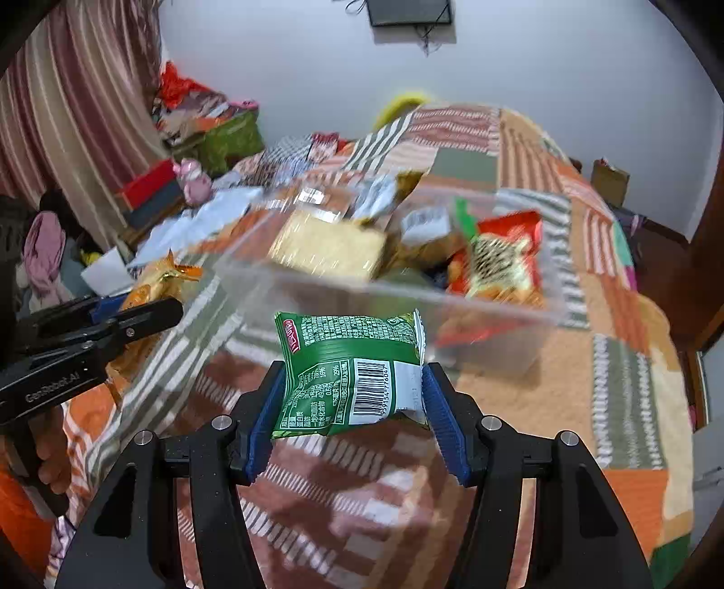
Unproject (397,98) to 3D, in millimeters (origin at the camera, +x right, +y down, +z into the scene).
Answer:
(235, -1080, 1205)

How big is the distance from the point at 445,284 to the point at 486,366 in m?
0.07

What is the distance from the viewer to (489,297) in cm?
17.3

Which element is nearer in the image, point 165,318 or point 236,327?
point 165,318

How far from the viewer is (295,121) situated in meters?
1.47

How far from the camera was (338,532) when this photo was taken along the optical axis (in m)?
0.12

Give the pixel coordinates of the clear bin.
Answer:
(452, 299)

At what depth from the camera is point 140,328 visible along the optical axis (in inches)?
4.76

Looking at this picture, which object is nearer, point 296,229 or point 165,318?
point 165,318

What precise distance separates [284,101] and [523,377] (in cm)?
183.9

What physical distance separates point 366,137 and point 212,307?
47.8 cm

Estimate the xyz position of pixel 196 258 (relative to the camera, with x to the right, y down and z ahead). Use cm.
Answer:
(-22.7, -6.0, 35.6)

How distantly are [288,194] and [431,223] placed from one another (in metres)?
0.12

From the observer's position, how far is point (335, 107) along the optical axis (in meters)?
1.34

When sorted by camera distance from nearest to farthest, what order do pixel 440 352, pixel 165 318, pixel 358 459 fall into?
pixel 165 318 → pixel 358 459 → pixel 440 352

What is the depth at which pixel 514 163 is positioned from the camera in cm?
38.5

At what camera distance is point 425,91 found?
1.12m

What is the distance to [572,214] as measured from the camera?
0.992 ft
